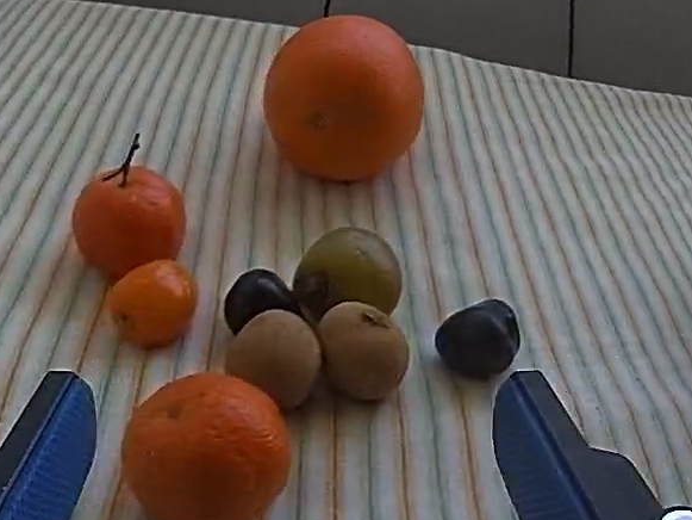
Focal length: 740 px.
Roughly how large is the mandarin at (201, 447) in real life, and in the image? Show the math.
Actual size ≈ 3.7 cm
Endpoints: (150, 396), (265, 511)
Size in pixels = √((265 - 150)² + (511 - 396)²) = 163 px
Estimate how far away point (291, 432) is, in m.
0.192
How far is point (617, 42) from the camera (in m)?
0.592
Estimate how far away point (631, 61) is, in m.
0.601
